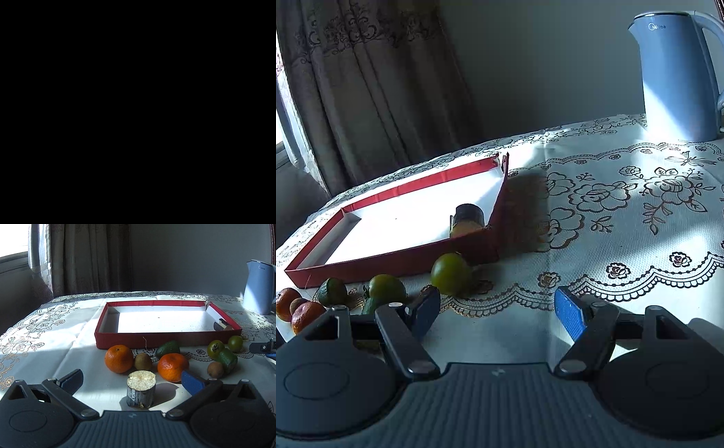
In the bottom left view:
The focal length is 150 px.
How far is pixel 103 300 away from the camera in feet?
1.79

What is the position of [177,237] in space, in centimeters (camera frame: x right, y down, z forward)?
(35.7, -87.1, 107.4)

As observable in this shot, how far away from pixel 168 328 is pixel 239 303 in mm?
485

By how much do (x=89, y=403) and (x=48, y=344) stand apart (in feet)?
0.63

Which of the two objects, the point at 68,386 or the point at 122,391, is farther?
the point at 122,391

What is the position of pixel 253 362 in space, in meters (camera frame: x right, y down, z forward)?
(0.230, 0.053, 0.228)

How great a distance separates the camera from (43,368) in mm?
219

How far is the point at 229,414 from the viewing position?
0.171 ft

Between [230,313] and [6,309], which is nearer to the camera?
[230,313]

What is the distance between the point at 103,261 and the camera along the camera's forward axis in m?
0.93

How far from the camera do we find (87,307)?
1.623 feet

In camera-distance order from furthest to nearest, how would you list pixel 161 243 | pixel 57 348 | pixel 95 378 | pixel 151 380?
pixel 161 243
pixel 57 348
pixel 95 378
pixel 151 380

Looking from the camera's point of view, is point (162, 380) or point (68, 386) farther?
point (162, 380)

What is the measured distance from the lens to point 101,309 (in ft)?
1.53

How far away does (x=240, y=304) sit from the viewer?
22.35 inches

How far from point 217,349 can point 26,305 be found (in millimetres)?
900

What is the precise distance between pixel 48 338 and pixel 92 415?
0.31m

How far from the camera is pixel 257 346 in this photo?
0.639 ft

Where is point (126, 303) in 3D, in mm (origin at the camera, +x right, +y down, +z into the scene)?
(-34, -93, 425)

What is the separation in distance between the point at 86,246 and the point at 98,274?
225mm

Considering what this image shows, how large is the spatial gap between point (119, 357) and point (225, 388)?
0.15m

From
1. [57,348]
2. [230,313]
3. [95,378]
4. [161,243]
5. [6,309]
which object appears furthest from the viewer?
[161,243]

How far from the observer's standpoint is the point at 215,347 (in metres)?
0.23
